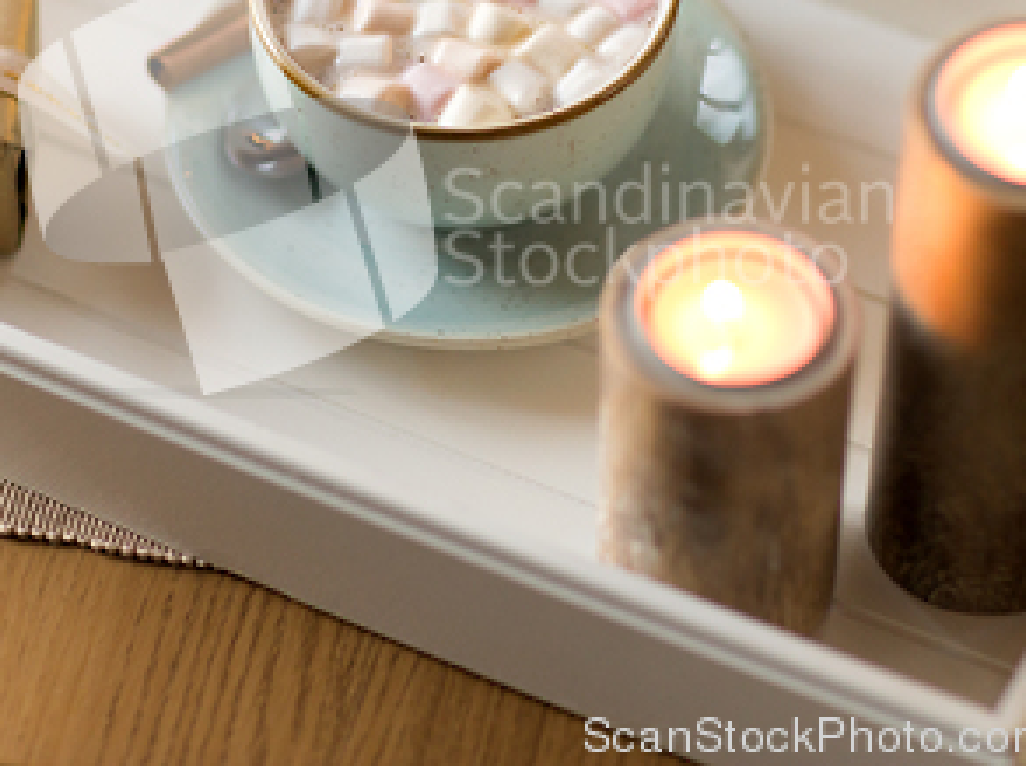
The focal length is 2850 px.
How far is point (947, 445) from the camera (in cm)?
62.2
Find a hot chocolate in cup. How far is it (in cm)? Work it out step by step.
Pixel: (467, 82)
Opposite edges: (253, 43), (677, 1)
Apparent size = √((677 − 253)² + (43 − 1)²) = 426 px
Real size ≈ 10.7 cm
Depth = focal length × real size ÷ apparent size = 2850 × 10.7 ÷ 426 = 71.6 cm
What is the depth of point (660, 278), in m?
0.602
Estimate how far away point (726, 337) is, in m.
0.599
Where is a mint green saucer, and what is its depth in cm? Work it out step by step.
Pixel: (477, 264)
Opposite edges: (218, 250), (758, 166)
Apparent size = √((758 − 218)² + (250 − 166)²) = 546 px
Real size ≈ 14.1 cm
Depth = focal length × real size ÷ apparent size = 2850 × 14.1 ÷ 546 = 73.6 cm
